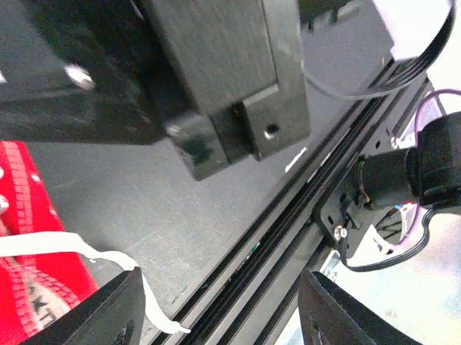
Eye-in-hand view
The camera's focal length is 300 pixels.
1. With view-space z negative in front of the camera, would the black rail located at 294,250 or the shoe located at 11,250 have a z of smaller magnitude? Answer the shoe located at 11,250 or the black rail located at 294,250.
the shoe
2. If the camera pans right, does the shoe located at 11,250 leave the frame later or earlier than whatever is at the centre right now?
earlier
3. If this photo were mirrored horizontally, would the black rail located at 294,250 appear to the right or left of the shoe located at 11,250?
left
